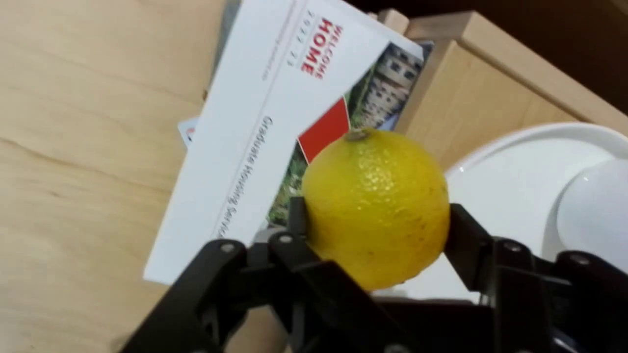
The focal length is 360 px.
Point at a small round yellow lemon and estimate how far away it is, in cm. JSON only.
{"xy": [375, 211], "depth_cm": 13.9}
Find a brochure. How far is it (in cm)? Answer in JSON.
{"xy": [277, 105], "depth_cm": 23.5}
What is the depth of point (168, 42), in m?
0.212
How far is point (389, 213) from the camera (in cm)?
13.9
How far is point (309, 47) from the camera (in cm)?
22.6
